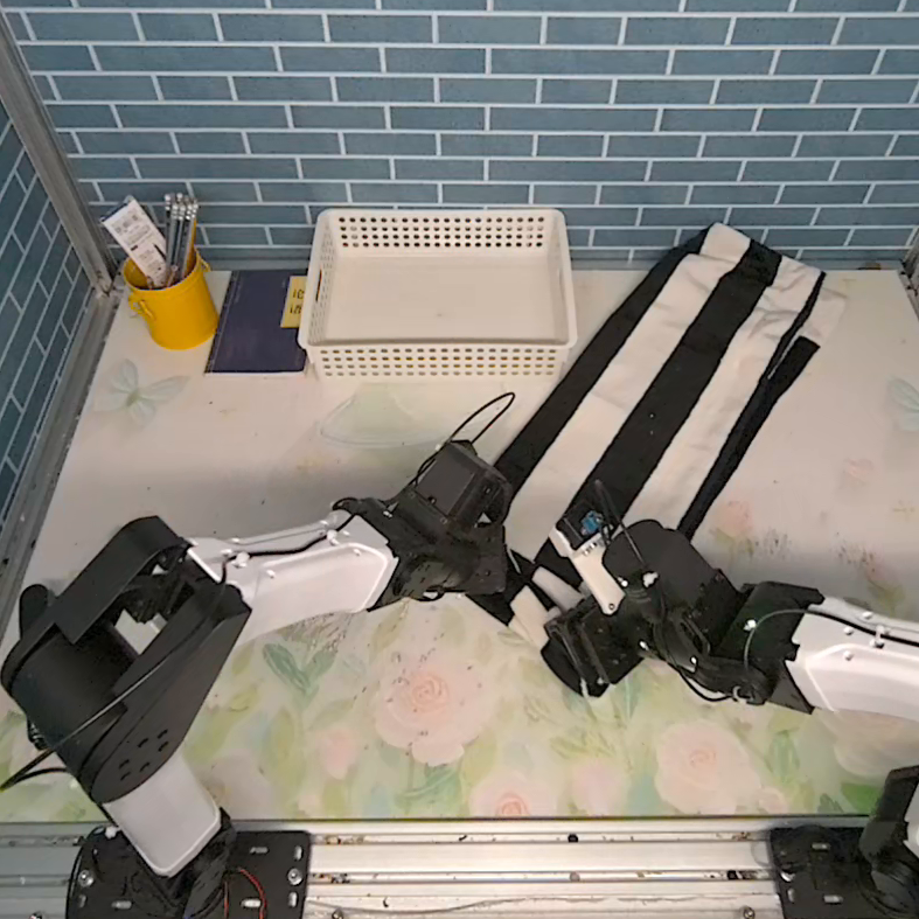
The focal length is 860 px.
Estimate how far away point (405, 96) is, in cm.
105.3
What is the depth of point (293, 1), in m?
0.961
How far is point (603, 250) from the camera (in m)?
1.251
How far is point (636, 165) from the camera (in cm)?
113.2
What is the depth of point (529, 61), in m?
1.016
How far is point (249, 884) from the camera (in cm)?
74.2
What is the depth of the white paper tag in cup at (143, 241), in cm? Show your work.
Endpoints: (117, 206), (169, 276)
True size ≈ 10.2 cm
Size in pixels = sqrt((169 - 117)^2 + (276 - 206)^2) = 87 px
Depth = focal length * true size / size in pixels = 860 * 10.2 / 87 = 100.8 cm
